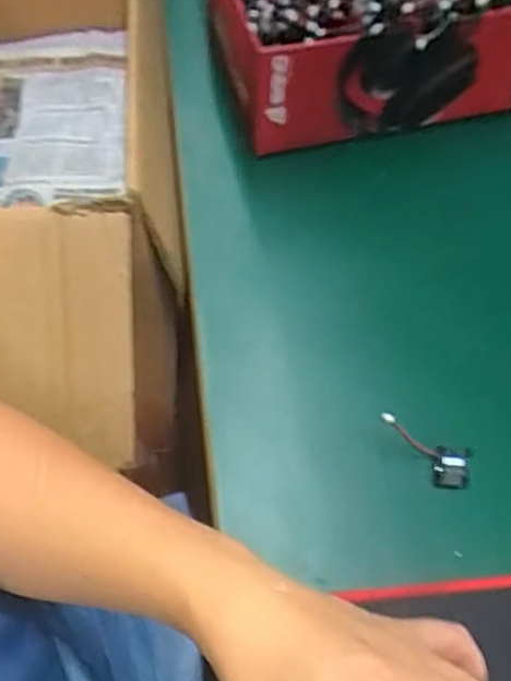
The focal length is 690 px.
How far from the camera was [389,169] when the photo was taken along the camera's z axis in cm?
54.0

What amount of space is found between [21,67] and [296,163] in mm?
328

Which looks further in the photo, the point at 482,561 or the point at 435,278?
the point at 435,278

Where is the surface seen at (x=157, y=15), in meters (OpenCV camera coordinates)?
(-0.088, -0.285, 0.644)

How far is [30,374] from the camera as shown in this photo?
47.2 centimetres

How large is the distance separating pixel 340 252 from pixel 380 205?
0.152 ft

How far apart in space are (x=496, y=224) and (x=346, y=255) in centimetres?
10.4

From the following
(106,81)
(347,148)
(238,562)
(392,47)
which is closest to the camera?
(238,562)

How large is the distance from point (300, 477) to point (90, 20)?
1.798 ft

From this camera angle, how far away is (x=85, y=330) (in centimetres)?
47.1

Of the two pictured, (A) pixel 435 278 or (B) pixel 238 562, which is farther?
(A) pixel 435 278

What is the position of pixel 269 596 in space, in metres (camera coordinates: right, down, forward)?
(0.007, 0.127, 0.333)

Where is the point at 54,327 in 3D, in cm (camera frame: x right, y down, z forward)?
(-13.7, -0.8, 46.8)

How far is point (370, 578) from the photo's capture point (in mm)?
387

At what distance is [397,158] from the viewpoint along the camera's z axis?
1.794 ft

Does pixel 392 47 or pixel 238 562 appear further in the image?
pixel 392 47

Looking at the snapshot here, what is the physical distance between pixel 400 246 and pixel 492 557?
0.218 metres

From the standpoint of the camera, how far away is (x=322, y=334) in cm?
47.9

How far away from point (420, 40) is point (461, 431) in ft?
0.858

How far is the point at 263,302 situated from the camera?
514 mm

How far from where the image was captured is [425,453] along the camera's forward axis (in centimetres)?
42.0

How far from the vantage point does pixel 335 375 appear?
0.466 meters

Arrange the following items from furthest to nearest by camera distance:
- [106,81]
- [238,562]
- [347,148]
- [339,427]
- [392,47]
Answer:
[106,81], [347,148], [392,47], [339,427], [238,562]
